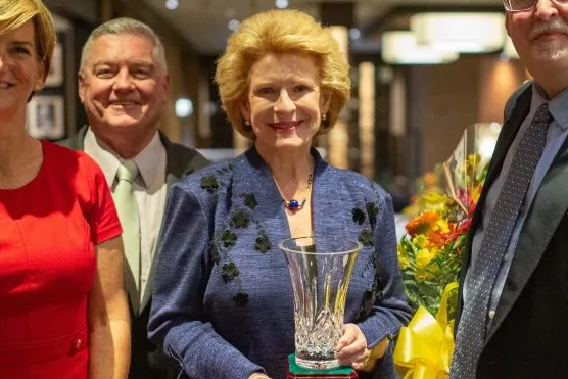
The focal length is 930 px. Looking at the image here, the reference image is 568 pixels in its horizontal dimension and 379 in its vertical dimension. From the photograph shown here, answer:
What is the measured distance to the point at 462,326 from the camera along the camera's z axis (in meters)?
1.70

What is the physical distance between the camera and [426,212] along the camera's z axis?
2288 millimetres

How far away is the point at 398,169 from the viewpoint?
17.5 meters

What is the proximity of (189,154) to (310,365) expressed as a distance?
944mm

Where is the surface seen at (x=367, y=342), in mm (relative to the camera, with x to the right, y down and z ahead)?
(154, 283, 1700)

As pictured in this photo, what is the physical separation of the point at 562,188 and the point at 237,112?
0.69 meters

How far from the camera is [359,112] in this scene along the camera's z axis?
18.1m

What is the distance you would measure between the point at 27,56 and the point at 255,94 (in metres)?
0.43

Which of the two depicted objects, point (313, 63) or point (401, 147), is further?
point (401, 147)

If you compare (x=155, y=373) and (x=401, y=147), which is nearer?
(x=155, y=373)

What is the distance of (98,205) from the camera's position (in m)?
1.82

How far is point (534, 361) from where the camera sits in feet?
4.96

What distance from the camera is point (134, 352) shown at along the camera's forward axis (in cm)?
215

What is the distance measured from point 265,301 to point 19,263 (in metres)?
0.45

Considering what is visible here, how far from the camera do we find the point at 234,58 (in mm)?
1816

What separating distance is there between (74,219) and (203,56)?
18.9 meters

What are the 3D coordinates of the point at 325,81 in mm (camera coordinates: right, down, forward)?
(81, -211, 1830)

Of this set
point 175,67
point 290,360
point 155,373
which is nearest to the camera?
point 290,360

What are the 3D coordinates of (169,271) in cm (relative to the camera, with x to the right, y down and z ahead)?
(-22, 16, 176)

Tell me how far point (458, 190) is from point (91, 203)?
2.99 feet

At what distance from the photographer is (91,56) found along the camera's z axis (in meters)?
2.34

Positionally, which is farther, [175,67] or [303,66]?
[175,67]

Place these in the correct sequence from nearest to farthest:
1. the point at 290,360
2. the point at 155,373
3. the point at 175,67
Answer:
the point at 290,360
the point at 155,373
the point at 175,67
